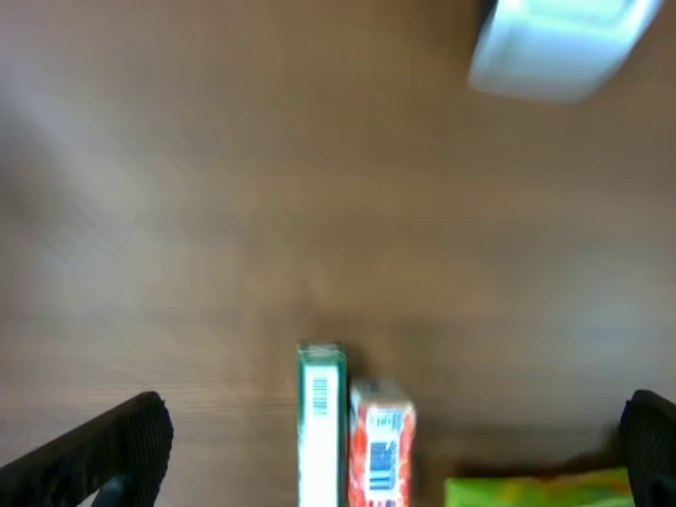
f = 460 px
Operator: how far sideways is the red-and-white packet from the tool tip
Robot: 0.2 inches left
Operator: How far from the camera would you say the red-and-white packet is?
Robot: approximately 8.3 inches
